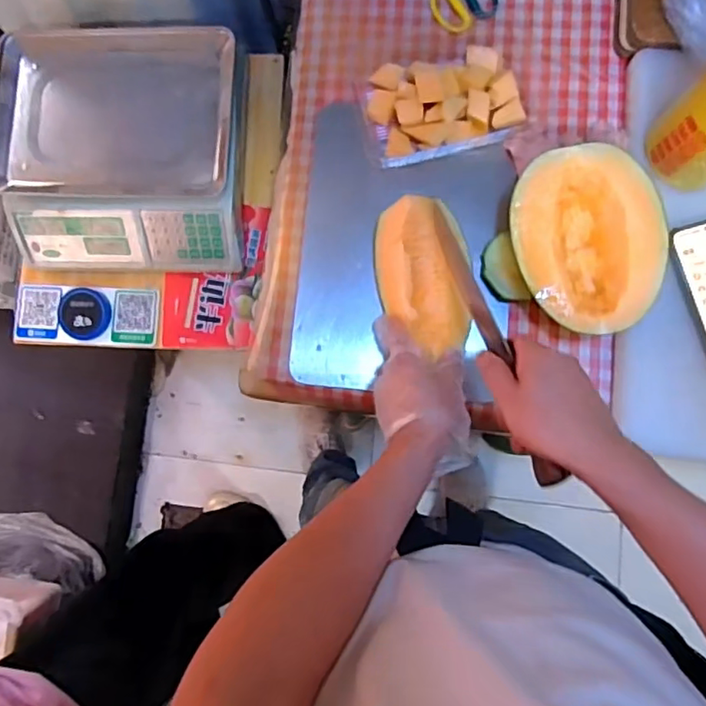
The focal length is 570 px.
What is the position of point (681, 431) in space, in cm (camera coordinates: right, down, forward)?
(33.8, 7.9, 63.1)

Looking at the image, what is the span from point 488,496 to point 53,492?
106.4cm

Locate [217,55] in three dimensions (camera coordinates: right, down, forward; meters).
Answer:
(-0.184, -0.399, 0.732)

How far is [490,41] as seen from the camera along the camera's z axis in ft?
2.240

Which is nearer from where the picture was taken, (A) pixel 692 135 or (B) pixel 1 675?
(A) pixel 692 135

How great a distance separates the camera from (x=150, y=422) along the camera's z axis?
60.28 inches

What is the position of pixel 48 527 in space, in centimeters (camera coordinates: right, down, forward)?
(-79.7, 44.9, 145.9)

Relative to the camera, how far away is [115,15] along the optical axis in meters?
0.805

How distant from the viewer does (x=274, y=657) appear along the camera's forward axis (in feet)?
1.172

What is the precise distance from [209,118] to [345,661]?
661mm

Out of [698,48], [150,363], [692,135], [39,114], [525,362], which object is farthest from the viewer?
[150,363]

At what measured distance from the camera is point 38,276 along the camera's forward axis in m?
0.848

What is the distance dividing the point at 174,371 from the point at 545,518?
0.990 meters

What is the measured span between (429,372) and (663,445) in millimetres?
280

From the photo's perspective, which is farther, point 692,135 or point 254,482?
point 254,482

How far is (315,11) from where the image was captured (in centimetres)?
69.3

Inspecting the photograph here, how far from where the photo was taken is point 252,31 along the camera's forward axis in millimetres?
981

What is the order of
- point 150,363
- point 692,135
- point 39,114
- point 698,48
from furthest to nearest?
point 150,363
point 39,114
point 698,48
point 692,135

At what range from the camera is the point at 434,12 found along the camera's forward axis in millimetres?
680

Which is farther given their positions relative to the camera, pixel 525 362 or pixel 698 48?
pixel 698 48

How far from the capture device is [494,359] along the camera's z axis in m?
0.497

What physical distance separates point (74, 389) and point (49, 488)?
0.249 m

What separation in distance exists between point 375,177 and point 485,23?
236 mm
